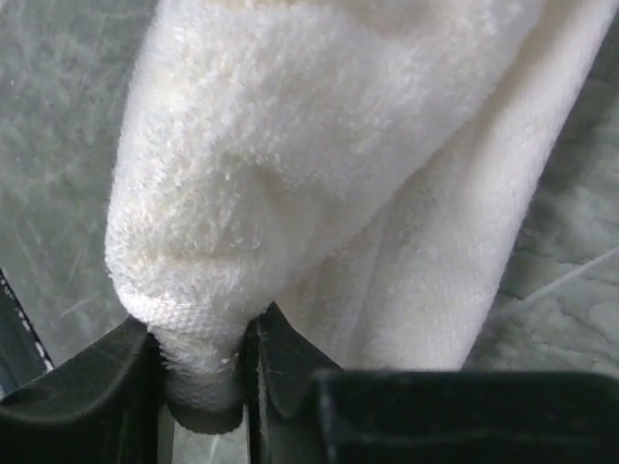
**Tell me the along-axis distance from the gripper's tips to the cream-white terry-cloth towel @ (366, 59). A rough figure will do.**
Close to 1 centimeter.

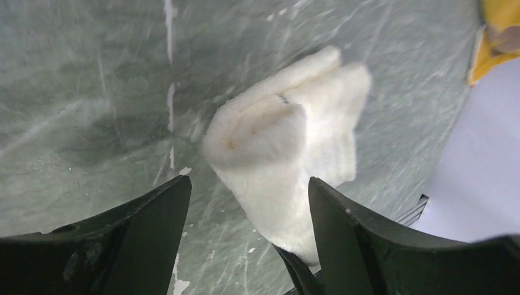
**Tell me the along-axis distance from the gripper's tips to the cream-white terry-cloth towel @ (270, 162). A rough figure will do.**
Close to 2 centimeters.

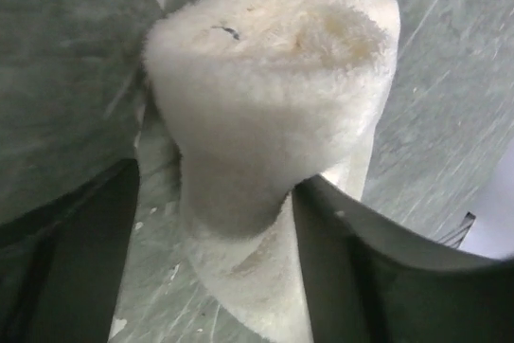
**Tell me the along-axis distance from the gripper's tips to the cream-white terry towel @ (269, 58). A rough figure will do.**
Close to 1 centimeter.

